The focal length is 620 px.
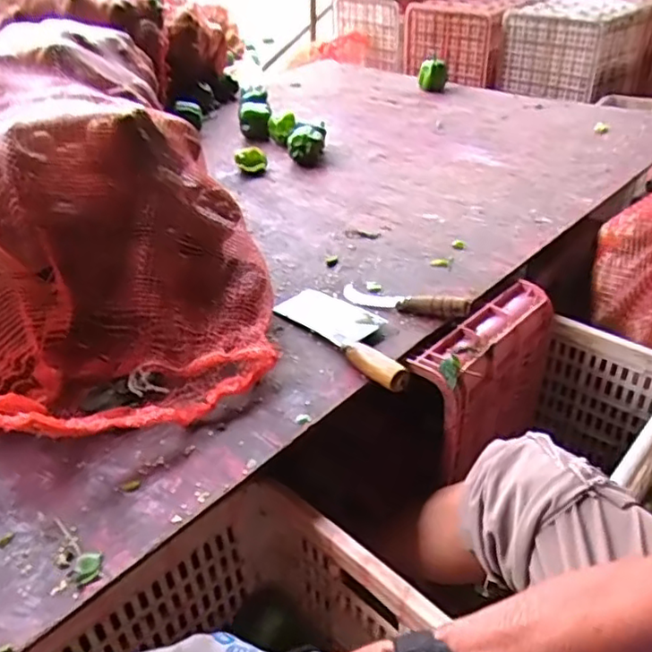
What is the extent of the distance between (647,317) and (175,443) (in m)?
0.719

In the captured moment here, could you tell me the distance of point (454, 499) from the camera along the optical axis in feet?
2.291

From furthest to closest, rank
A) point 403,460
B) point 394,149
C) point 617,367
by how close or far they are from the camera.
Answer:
point 394,149
point 403,460
point 617,367

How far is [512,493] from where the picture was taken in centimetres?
58.9

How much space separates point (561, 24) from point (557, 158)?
90.5 cm

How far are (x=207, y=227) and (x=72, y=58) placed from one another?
1.122 feet

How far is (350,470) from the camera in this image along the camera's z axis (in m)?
1.188

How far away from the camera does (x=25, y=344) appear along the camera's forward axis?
2.230ft

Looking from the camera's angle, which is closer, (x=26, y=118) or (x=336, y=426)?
(x=26, y=118)

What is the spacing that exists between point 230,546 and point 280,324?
0.294m

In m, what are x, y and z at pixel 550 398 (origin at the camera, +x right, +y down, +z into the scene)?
(0.378, 0.123, 1.048)

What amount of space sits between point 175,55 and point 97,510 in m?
1.392

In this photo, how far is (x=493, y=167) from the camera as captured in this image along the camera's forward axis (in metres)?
1.284

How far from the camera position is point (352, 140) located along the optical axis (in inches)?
60.59

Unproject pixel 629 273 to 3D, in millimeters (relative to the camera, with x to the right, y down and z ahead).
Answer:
(476, -82, 977)

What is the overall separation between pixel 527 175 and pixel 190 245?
0.743 m

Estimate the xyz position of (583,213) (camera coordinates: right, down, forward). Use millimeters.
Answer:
(451, -197, 1091)

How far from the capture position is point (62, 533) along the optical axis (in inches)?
23.32

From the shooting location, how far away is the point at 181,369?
29.32 inches

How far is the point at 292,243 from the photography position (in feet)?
3.465

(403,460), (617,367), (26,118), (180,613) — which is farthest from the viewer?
(403,460)

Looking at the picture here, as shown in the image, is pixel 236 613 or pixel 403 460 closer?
pixel 236 613

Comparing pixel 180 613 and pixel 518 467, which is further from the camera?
pixel 180 613
